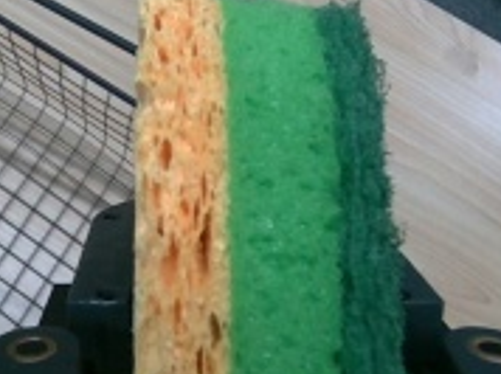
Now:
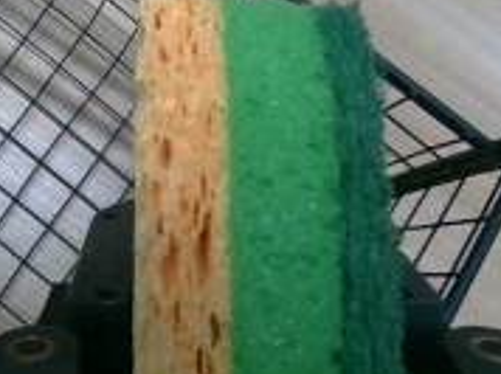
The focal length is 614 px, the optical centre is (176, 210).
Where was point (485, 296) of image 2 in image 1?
hidden
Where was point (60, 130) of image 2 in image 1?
[44, 191]
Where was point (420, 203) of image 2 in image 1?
hidden
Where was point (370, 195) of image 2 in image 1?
on the gripper
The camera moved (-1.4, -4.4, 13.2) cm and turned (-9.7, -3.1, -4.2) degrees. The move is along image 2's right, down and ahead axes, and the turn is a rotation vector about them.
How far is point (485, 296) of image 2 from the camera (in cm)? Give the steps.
Same point in image 1: hidden, so can't triangulate
Depth ≈ 19.5 cm
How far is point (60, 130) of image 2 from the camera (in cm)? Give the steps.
Same point in image 1: (44, 191)
Lens distortion: small
Corrected for the turn = (44, 191) rotated by (9.7, 3.1, 4.2) degrees = (82, 78)
Parallax in y = 78 − 130 = -52 px
Pixels from centre = 78 − 210 = -132 px
Depth = (focal length × move down − pixels from centre × move ahead) / parallax = (614 × (-4.4) − (-132) × 13.2) / (-52) = (-2701.6 − (-1742.4)) / (-52) = -959.2 / (-52) = 18.4 cm
